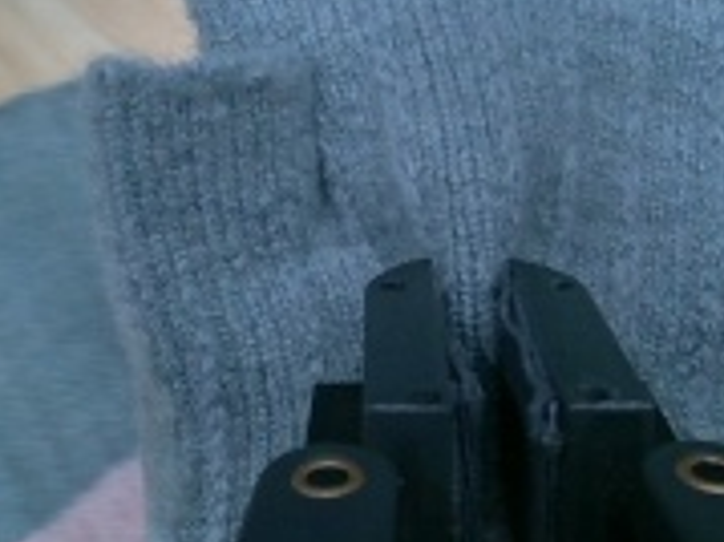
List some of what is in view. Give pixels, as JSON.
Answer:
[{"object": "grey fingerless glove", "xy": [487, 91]}]

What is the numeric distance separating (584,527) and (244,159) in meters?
0.05

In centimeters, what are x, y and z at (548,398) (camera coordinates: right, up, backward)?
(1.6, -1.1, -7.7)

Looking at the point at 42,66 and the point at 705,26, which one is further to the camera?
the point at 42,66

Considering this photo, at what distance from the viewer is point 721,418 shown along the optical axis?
0.380 feet

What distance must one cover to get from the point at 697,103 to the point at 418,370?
0.06 m

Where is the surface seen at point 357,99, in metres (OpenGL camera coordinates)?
(0.000, 0.020, -0.102)

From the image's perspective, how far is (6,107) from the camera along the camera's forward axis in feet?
0.76

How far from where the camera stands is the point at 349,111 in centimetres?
10.3

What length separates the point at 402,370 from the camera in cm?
7.8

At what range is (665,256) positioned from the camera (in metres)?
0.11

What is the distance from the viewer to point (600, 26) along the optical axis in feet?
0.37

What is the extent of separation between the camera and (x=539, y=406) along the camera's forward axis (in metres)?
0.08

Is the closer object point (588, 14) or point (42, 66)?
point (588, 14)

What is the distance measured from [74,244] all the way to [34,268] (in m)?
0.01

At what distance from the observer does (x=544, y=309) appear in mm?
89
